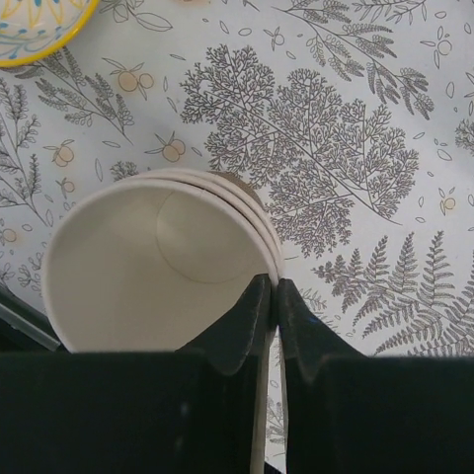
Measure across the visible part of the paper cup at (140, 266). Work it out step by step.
True span ≈ 7.9 cm
Edge pixels: (52, 325), (231, 207)
Apparent span = √((231 − 52)² + (325 − 207)²) = 214 px
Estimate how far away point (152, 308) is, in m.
0.18
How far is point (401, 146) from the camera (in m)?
0.24
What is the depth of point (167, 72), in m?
0.23
